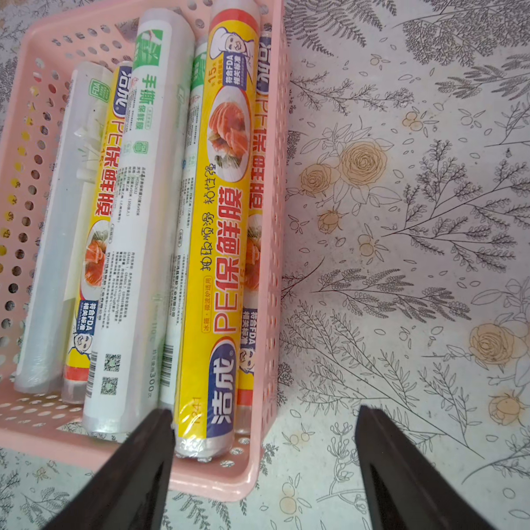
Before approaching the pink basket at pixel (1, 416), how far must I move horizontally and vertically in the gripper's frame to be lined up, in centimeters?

20.5 left; 11.6 down

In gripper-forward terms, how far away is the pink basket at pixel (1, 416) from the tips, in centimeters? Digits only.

9.2

